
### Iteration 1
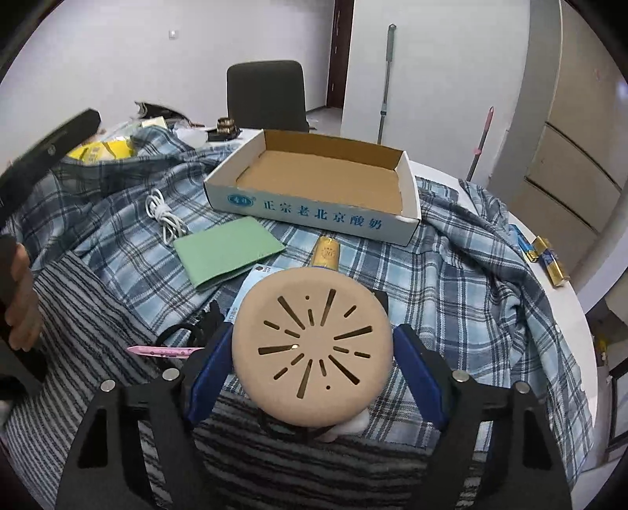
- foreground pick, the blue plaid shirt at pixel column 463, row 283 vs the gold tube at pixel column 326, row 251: gold tube

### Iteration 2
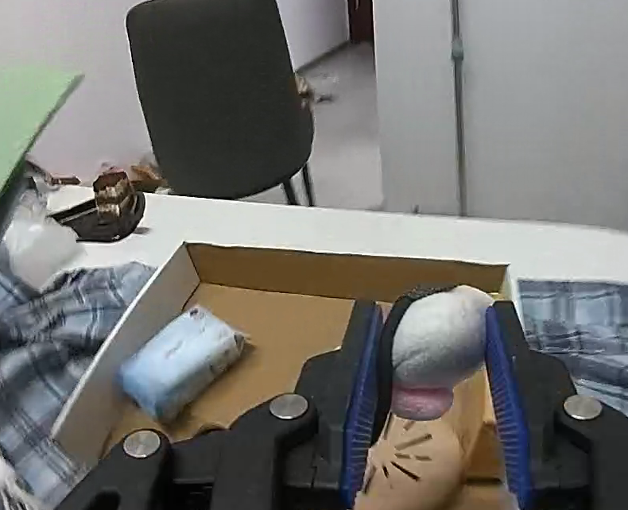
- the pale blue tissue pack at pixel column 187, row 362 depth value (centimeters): 29
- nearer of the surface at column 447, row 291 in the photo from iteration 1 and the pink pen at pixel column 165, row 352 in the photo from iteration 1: pink pen at pixel column 165, row 352 in the photo from iteration 1

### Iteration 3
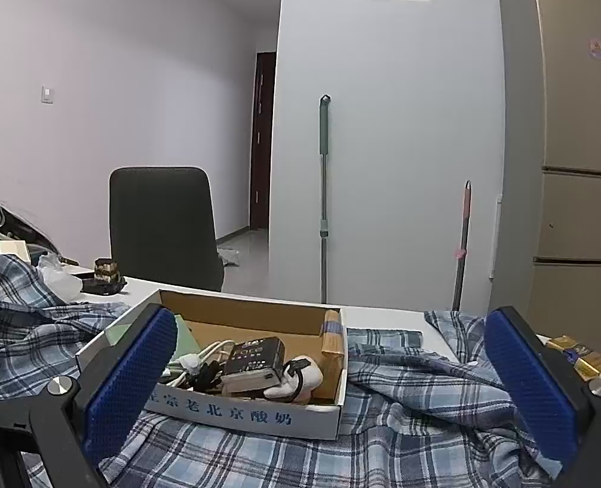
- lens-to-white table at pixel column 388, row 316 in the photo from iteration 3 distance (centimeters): 53
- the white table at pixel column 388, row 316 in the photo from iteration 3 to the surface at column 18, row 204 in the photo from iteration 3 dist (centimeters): 190
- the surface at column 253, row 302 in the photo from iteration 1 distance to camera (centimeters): 11
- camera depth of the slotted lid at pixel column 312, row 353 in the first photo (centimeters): 10
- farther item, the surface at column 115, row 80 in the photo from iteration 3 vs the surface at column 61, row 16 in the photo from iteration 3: surface at column 115, row 80 in the photo from iteration 3
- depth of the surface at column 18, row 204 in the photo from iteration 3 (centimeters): 150
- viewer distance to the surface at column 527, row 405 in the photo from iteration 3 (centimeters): 8
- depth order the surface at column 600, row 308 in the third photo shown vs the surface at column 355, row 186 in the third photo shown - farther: surface at column 355, row 186 in the third photo shown
